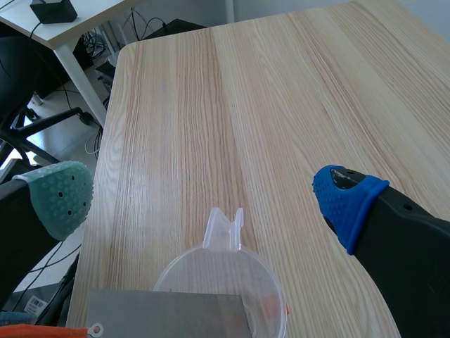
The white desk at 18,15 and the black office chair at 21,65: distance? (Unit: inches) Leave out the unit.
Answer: 17.1
